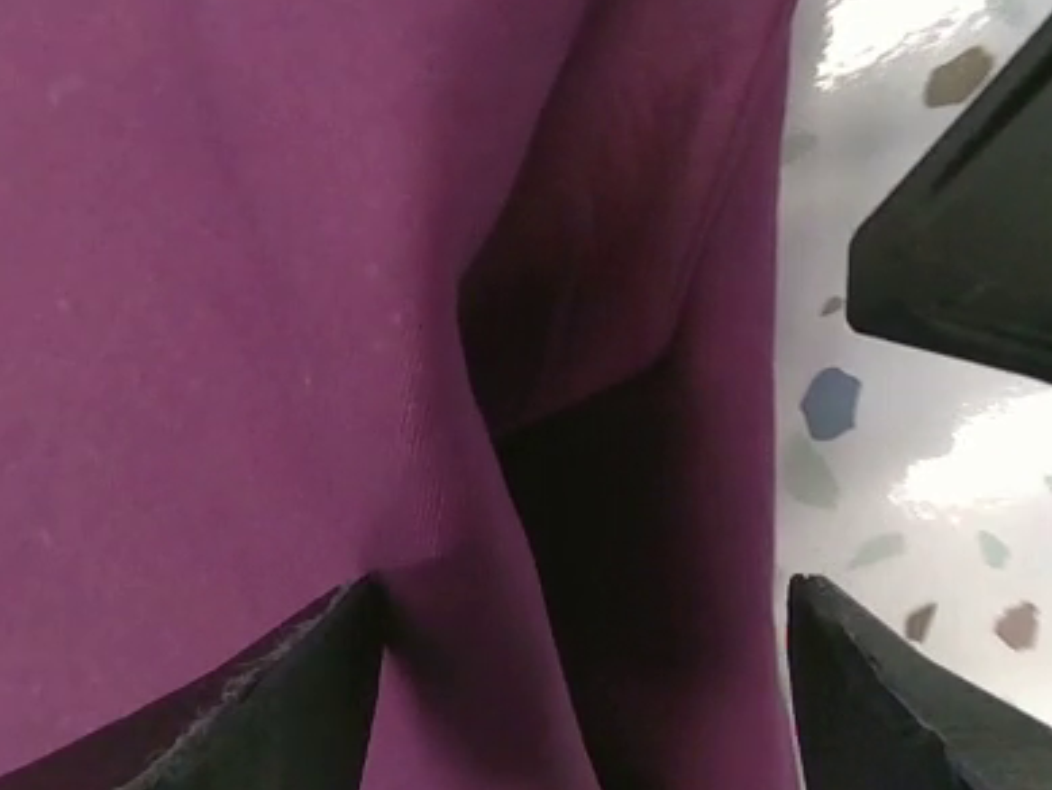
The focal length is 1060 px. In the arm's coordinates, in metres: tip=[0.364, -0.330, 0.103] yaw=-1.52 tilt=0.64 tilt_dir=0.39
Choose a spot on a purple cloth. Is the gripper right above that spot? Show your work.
Purple cloth: pixel (150, 382)
Spot straight below the gripper: (652, 502)
Gap right in the image ≈ -0.089 m
Gap up in the image ≈ 0.020 m
Image right, in the arm's axes = (cos(yaw), sin(yaw)) = (cos(-1.52), sin(-1.52)) = (0.051, -0.999)
Image up, in the arm's axes = (-sin(yaw), cos(yaw)) = (0.999, 0.051)
Move = gap right * image right + gap up * image up = -0.089 * (0.051, -0.999) + 0.020 * (0.999, 0.051) = (0.015, 0.090) m
Goal = tip + move = (0.364, -0.330) + (0.015, 0.090) = (0.379, -0.240) m
Length of the move = sqrt(0.015^2 + 0.090^2) = 0.091 m
Lined up (within 0.02 m)? 0.091 >= 0.02, so no
